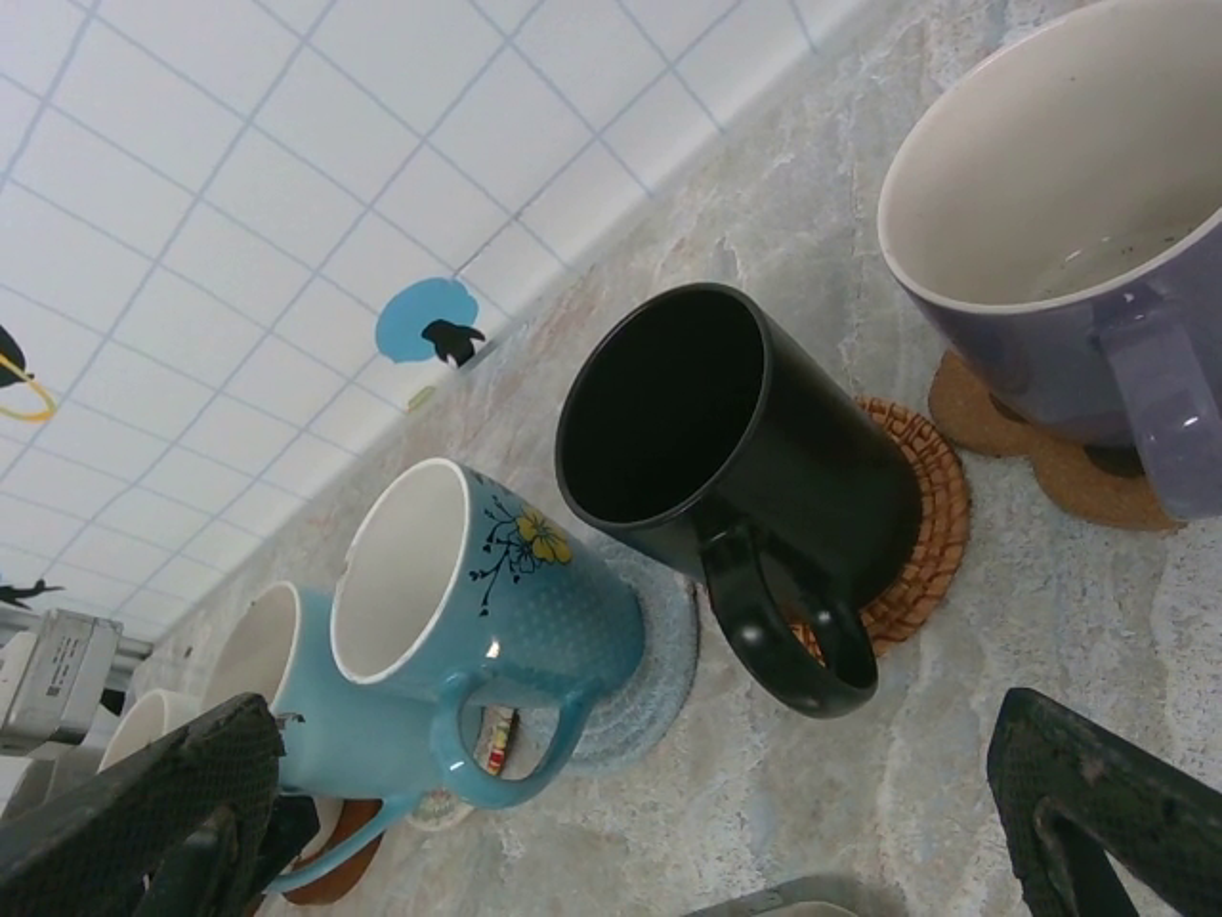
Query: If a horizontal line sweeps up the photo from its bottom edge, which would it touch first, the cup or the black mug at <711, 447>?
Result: the cup
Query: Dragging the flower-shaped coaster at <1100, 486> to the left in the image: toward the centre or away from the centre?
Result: toward the centre
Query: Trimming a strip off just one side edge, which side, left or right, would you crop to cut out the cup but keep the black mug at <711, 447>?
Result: left
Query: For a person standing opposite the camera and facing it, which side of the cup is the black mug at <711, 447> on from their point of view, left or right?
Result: left
